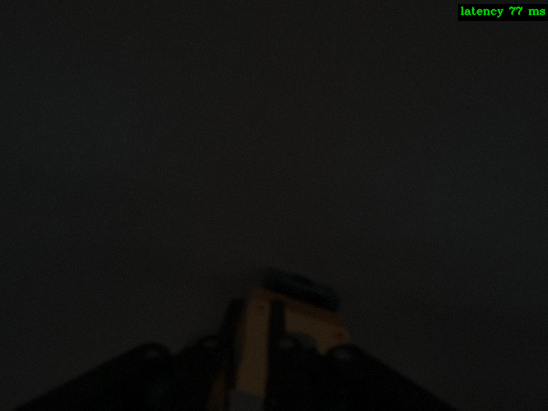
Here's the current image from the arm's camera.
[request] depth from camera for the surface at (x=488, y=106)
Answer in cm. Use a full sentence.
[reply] The surface at (x=488, y=106) sits 32.6 cm from the camera.
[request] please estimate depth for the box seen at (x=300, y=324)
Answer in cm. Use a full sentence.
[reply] Looking through the camera, the box seen at (x=300, y=324) is about 25.5 cm away.
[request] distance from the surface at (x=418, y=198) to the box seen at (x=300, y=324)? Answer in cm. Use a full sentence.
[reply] The direct distance between the surface at (x=418, y=198) and the box seen at (x=300, y=324) works out to 17.6 cm.
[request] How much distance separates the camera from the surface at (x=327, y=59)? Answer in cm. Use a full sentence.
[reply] The picture puts the surface at (x=327, y=59) at a depth of 32.1 cm.
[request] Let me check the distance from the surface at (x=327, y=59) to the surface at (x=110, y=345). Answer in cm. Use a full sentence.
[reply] The Euclidean distance from the surface at (x=327, y=59) to the surface at (x=110, y=345) measures 35.8 cm.
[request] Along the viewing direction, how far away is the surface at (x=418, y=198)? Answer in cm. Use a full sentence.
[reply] The depth at the surface at (x=418, y=198) is 33.1 cm.
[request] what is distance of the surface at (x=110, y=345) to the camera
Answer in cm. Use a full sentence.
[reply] The estimated depth of the surface at (x=110, y=345) from the camera is 33.4 cm.
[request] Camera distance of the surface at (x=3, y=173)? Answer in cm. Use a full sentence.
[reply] The surface at (x=3, y=173) appears at a camera distance of 32.2 cm.
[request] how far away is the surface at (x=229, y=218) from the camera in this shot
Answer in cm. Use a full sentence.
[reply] The camera sees the surface at (x=229, y=218) at a depth of 32.9 cm.
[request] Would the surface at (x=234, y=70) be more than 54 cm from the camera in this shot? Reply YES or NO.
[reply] NO.
